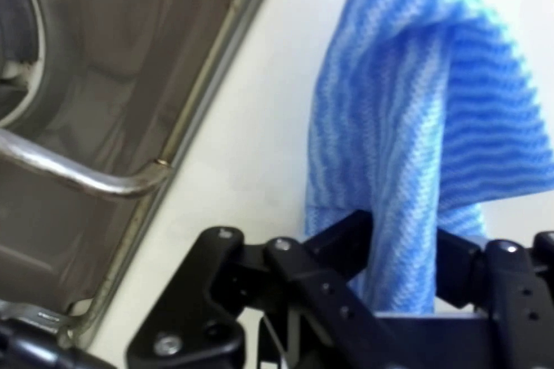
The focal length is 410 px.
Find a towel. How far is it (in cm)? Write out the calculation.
Pixel: (345, 116)
Endpoints: (307, 140), (552, 150)
Apparent size = sqrt((552 - 307)^2 + (150 - 140)^2) = 245 px
Real size ≈ 7.9 cm
Depth = focal length * real size / apparent size = 410 * 7.9 / 245 = 13.2 cm
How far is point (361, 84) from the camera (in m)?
0.133
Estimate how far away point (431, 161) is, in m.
0.125
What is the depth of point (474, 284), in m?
0.098
